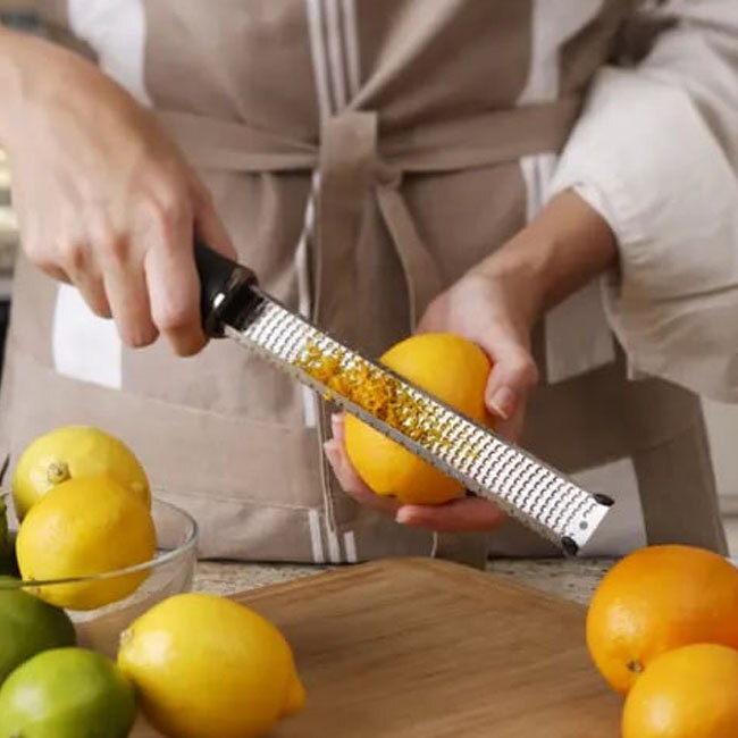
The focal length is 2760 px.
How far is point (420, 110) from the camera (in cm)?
155.1
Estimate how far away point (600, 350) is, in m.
1.598
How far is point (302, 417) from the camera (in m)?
1.549
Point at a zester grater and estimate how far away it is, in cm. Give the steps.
Position in the image: (447, 427)
Opposite edges: (195, 260), (594, 529)
Size in the image = sqrt((594 - 195)^2 + (529 - 260)^2) = 481 px
True size ≈ 22.5 cm
Distance from the camera = focal length * true size / size in the image = 2760 * 22.5 / 481 = 129.1 cm
